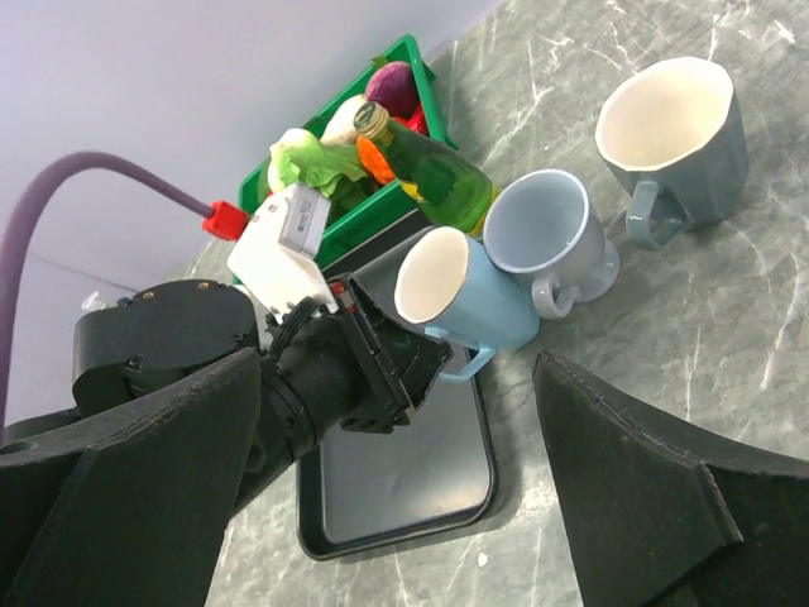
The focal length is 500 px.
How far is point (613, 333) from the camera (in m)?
0.400
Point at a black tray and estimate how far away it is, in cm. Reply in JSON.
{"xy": [372, 490], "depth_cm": 49.7}
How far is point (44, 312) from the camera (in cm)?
89.2
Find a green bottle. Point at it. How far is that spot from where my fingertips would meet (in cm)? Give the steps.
Where the fingertips would meet: at (396, 362), depth ≈ 14.9 cm
Green bottle: at (453, 192), depth ≈ 45.2 cm
Forward = object depth − fingertip depth = 45.2 − 14.9 = 30.3 cm
Right of the fingertips ≈ 4.1 cm
Down from the fingertips ≈ -11.7 cm
Distance = √(forward² + right² + down²) = √(30.3² + 4.1² + (-11.7)²) = 32.7 cm
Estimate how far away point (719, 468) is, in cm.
6.2
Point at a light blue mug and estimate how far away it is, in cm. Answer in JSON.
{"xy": [453, 294], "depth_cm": 37.8}
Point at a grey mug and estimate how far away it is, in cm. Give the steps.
Pixel: (670, 132)
Edges: (648, 68), (703, 227)
Apparent span = √((703 − 648)² + (227 − 68)²) = 168 px
Actual span ≈ 12.2 cm
Depth = focal length × actual span ÷ apparent span = 500 × 12.2 ÷ 168 = 36.3 cm
